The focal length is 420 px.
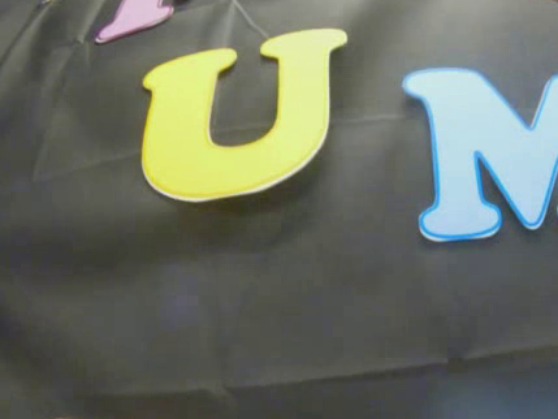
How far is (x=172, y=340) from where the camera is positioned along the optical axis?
0.580 m

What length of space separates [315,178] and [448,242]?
21.5 cm

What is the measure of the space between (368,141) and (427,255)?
21.2 cm

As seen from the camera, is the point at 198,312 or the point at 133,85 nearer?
the point at 198,312

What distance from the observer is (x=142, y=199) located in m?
0.645

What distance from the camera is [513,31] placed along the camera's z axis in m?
0.633

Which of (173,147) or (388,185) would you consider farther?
(173,147)

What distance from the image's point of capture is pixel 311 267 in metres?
0.568

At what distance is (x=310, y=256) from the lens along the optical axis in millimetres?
572

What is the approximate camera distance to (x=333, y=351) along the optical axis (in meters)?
0.533

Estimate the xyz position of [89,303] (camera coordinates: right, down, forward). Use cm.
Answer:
(-31.8, 14.5, 61.8)

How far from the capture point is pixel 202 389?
559 millimetres

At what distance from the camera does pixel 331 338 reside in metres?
0.539

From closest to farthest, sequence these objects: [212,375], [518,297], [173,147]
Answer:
[518,297] → [212,375] → [173,147]

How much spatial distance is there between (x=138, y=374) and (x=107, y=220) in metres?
0.275

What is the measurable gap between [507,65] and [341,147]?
338mm

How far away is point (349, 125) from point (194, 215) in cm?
27.1

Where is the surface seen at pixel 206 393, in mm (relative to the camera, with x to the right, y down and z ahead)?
(-123, 294, 557)

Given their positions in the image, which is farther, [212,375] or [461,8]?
[461,8]

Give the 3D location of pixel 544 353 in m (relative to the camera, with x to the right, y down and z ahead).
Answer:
(0.360, 0.214, 0.451)

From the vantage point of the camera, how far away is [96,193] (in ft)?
2.203

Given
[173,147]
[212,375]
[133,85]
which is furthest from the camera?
[133,85]

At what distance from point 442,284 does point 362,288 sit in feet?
0.367
